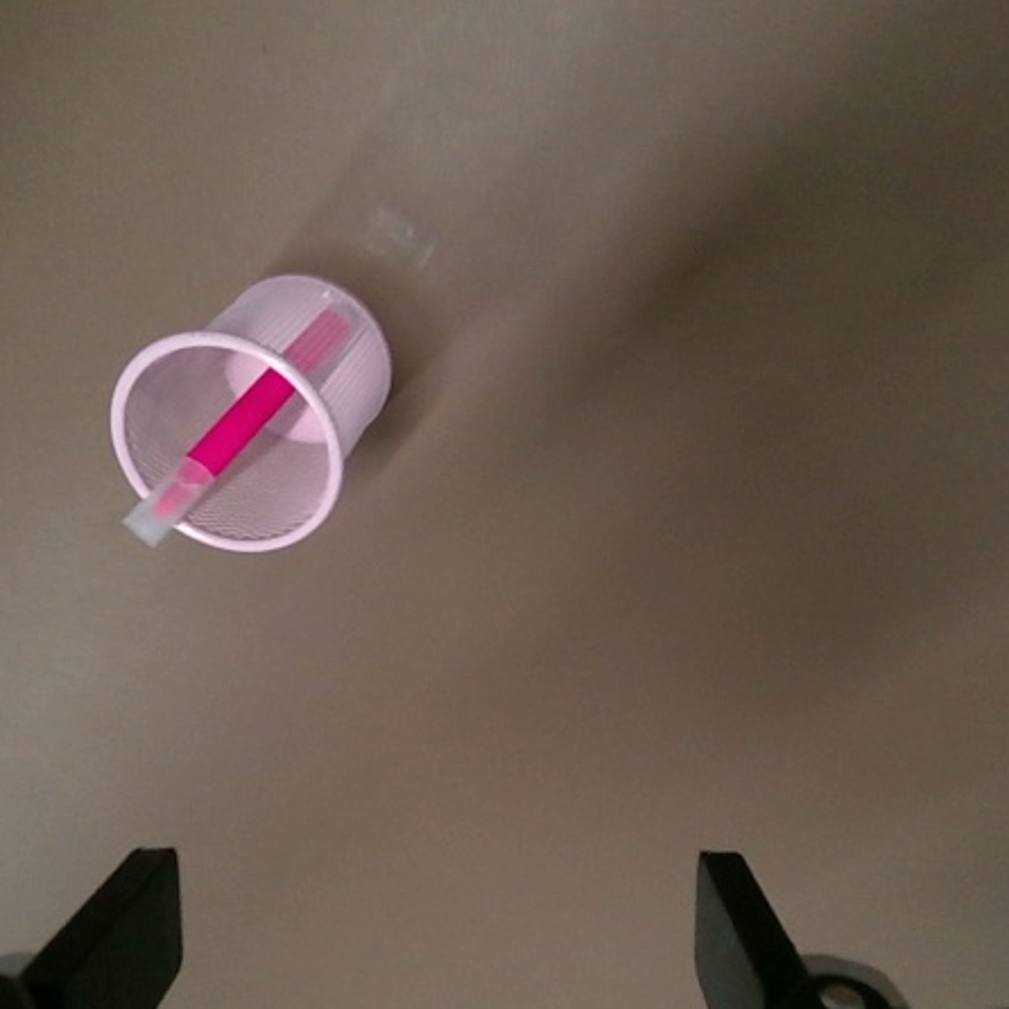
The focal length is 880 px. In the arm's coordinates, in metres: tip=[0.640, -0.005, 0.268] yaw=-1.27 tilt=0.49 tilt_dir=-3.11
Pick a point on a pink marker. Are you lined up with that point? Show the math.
Pink marker: at (240, 421)
Spot straight below the gripper: (555, 356)
Offset right in the picture ≈ -0.114 m
Offset up in the picture ≈ 0.002 m
Picture right, in the arm's axes = (cos(yaw), sin(yaw)) = (cos(-1.27), sin(-1.27)) = (0.296, -0.955)
Picture up, in the arm's axes = (-sin(yaw), cos(yaw)) = (0.955, 0.296)
Move = offset right · picture right + offset up · picture up = -0.114 · (0.296, -0.955) + 0.002 · (0.955, 0.296) = (-0.032, 0.109) m
Goal = tip + move = (0.640, -0.005) + (-0.032, 0.109) = (0.608, 0.104) m
Distance to move = √((-0.032)² + 0.109²) = 0.114 m
Lined up (within 0.02 m)? 0.114 ≥ 0.02, so no
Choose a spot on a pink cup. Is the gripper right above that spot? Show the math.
Pink cup: at (358, 383)
Spot straight below the gripper: (555, 356)
Offset right in the picture ≈ -0.069 m
Offset up in the picture ≈ 0.013 m (measured parallel to the ground, though from here the point appears below the landing spot)
Picture right, in the arm's axes = (cos(yaw), sin(yaw)) = (cos(-1.27), sin(-1.27)) = (0.296, -0.955)
Picture up, in the arm's axes = (-sin(yaw), cos(yaw)) = (0.955, 0.296)
Move = offset right · picture right + offset up · picture up = -0.069 · (0.296, -0.955) + 0.013 · (0.955, 0.296) = (-0.008, 0.070) m
Goal = tip + move = (0.640, -0.005) + (-0.008, 0.070) = (0.632, 0.065) m
Distance to move = √((-0.008)² + 0.070²) = 0.070 m
Lined up (within 0.02 m)? 0.070 ≥ 0.02, so no
